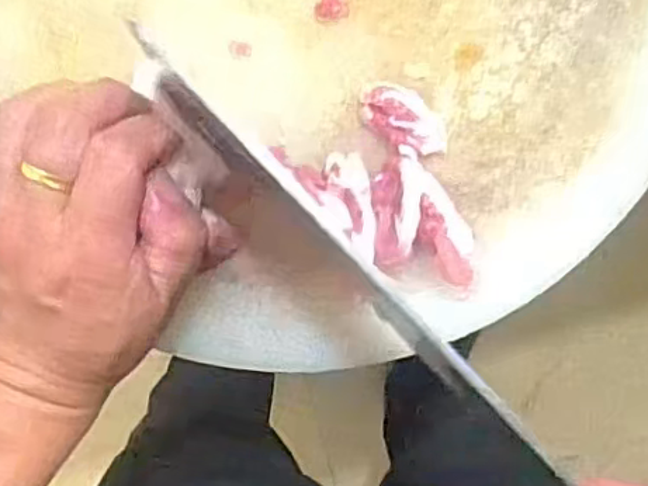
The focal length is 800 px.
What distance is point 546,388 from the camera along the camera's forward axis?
122.9 cm

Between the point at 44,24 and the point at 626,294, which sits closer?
the point at 44,24

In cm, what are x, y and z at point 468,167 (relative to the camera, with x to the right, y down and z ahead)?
(6.3, -3.3, 35.1)

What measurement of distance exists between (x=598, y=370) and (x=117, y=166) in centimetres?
108.7

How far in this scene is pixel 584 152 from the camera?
34.8 cm

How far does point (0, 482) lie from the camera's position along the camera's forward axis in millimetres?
304

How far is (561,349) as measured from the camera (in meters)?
1.22

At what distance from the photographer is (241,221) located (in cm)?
34.7

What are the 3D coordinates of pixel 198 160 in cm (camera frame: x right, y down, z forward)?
(-5.0, -3.3, 32.2)

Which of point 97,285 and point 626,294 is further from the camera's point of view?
point 626,294

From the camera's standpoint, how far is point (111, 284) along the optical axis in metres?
0.29

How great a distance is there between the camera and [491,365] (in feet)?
4.00

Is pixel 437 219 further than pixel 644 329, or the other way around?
pixel 644 329

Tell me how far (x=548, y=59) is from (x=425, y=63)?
0.175ft

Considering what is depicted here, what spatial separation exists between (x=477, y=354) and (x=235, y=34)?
3.162 ft

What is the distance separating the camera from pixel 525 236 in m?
0.35

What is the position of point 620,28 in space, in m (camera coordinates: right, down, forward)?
(0.126, -0.091, 0.340)

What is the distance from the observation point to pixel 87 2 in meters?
0.34

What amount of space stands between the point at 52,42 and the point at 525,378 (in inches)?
40.19

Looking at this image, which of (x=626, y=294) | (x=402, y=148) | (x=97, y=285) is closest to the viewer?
(x=97, y=285)

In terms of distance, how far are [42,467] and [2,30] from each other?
0.597ft

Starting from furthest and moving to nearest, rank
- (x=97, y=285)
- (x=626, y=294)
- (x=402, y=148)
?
(x=626, y=294), (x=402, y=148), (x=97, y=285)

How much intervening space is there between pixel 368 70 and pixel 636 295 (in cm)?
97.8
